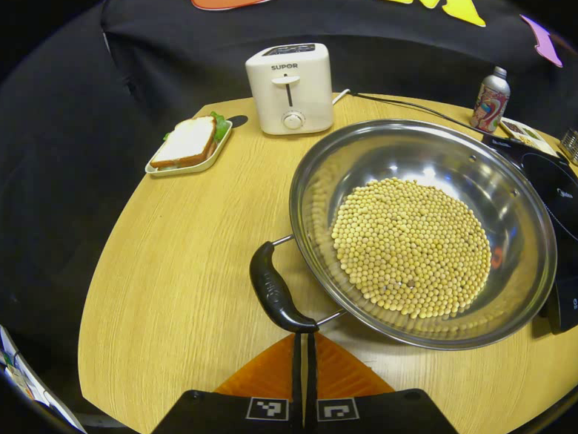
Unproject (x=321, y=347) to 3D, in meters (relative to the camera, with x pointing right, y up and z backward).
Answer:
(0.017, -0.084, -0.115)

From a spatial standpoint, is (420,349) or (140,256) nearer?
(420,349)

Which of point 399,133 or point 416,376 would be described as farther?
point 399,133

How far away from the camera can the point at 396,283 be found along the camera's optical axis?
187 millimetres

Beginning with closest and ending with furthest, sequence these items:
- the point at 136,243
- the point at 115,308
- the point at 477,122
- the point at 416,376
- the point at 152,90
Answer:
the point at 416,376 → the point at 115,308 → the point at 136,243 → the point at 477,122 → the point at 152,90

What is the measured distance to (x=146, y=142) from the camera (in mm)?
630

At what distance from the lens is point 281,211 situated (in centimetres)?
26.3

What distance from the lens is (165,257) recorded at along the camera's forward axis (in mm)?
243

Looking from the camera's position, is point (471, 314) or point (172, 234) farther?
point (172, 234)

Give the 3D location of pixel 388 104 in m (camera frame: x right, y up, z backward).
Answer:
(0.205, 0.282, -0.426)

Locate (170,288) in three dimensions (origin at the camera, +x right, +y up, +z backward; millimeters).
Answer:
(-126, -82, -217)

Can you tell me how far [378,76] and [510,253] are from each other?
0.573 metres

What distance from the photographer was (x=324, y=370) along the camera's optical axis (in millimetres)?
90

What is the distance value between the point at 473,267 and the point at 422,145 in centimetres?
17.3

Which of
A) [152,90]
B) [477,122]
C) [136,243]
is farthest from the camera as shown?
[152,90]

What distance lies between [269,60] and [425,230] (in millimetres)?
310

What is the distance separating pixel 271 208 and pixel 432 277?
0.620 ft

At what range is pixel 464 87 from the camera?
43.6 centimetres

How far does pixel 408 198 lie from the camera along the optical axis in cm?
24.3

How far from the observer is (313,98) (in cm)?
30.0

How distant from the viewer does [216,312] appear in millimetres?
195

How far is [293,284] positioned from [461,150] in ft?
0.857

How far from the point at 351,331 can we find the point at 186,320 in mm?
153
